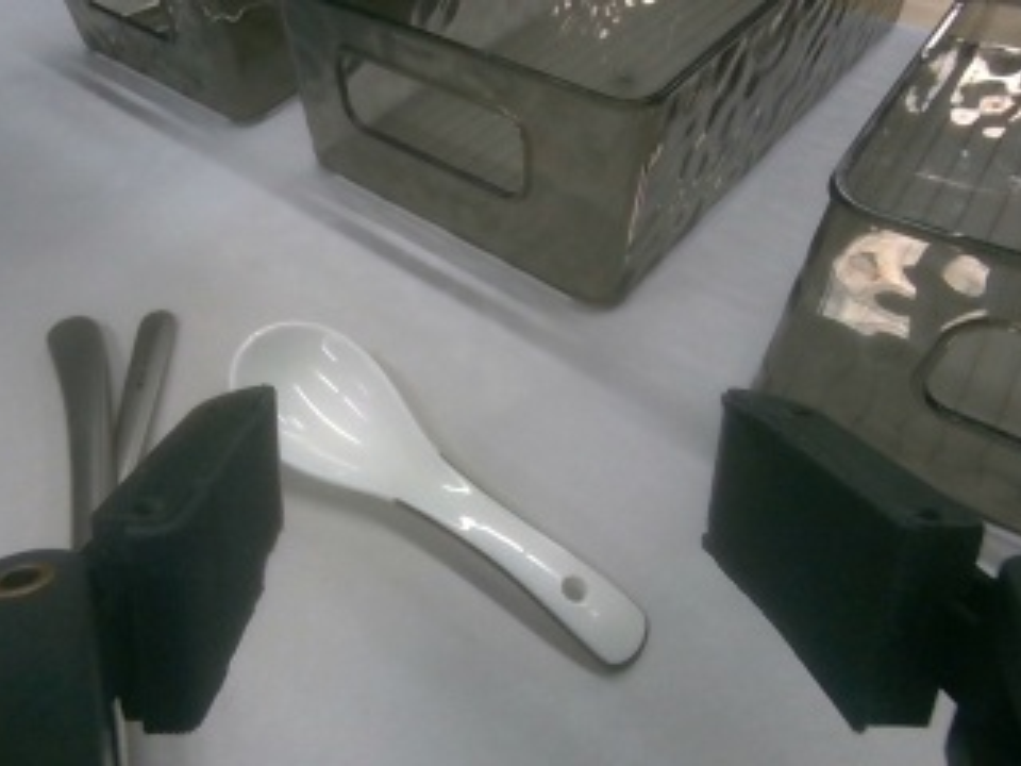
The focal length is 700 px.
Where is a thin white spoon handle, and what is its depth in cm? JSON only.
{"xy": [585, 601], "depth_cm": 16.9}
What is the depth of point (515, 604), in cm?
17.6
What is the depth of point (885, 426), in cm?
17.6
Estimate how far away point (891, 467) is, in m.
0.077
